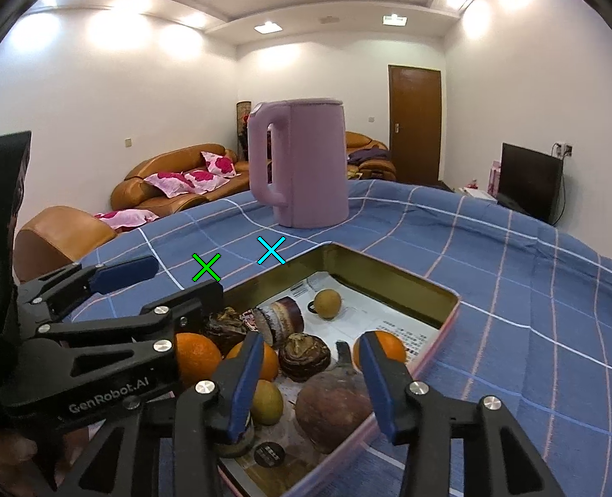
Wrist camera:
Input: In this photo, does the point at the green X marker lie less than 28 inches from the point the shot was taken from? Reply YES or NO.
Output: YES
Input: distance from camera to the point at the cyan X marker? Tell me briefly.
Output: I'd say 14.0 inches.
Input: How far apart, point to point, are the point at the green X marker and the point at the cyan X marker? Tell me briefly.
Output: roughly 3.6 inches
